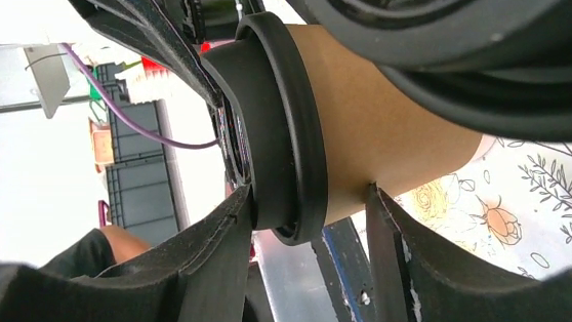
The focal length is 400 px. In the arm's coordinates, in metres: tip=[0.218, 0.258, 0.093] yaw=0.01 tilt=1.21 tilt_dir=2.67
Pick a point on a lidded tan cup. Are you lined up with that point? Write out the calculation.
Lidded tan cup: pixel (387, 128)
Where the gripper would land if lowered straight down: (481, 156)
Error right in the picture ≈ 0.010 m (as if seen from straight overhead; perspective puts the point's pixel left of the landing spot)
Error up in the picture ≈ 0.027 m
Picture right, in the arm's axes = (cos(yaw), sin(yaw)) = (cos(0.01), sin(0.01)) = (1.000, 0.010)
Picture up, in the arm's axes = (-sin(yaw), cos(yaw)) = (-0.010, 1.000)
Move = error right × picture right + error up × picture up = 0.010 × (1.000, 0.010) + 0.027 × (-0.010, 1.000) = (0.010, 0.027) m
New position = tip + move = (0.218, 0.258) + (0.010, 0.027) = (0.228, 0.285) m
Length of the move = √(0.010² + 0.027²) = 0.029 m
Lined up (within 0.02 m)? 0.029 ≥ 0.02, so no
